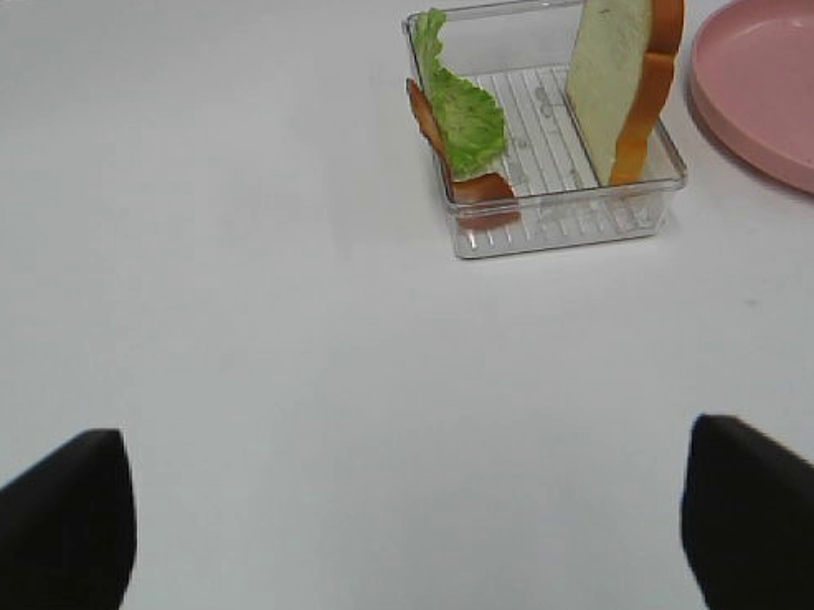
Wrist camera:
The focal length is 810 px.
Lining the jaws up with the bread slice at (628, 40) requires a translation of 12.8cm right and 2.8cm up.
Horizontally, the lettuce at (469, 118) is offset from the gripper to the right.
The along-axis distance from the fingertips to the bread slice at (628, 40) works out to 35.9cm.
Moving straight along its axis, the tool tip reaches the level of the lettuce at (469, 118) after 43.4cm.
